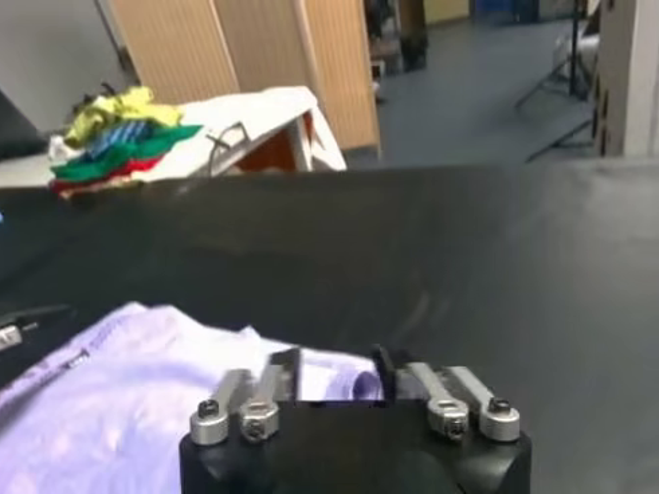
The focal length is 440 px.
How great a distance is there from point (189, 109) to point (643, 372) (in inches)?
50.59

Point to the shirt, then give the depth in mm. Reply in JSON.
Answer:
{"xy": [113, 402], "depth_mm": 275}

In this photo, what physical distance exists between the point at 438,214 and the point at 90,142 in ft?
2.46

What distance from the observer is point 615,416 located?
9.25 inches

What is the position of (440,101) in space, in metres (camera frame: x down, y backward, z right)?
(-1.137, -3.489, 0.869)

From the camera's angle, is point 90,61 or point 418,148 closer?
point 418,148

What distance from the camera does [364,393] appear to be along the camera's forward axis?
24.9 cm

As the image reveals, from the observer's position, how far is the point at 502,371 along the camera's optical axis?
276mm

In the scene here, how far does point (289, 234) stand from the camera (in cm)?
49.7

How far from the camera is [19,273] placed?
59.2 cm

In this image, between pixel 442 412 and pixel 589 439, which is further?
pixel 589 439

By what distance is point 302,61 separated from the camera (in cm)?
211.3

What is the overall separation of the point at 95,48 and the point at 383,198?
405.7 cm

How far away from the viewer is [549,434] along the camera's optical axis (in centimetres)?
23.5

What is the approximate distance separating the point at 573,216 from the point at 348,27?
2.20 meters

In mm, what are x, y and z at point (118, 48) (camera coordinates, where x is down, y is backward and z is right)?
(-1731, -3816, -1847)

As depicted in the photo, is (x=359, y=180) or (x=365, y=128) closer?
(x=359, y=180)

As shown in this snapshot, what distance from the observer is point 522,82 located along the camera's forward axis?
11.174 feet
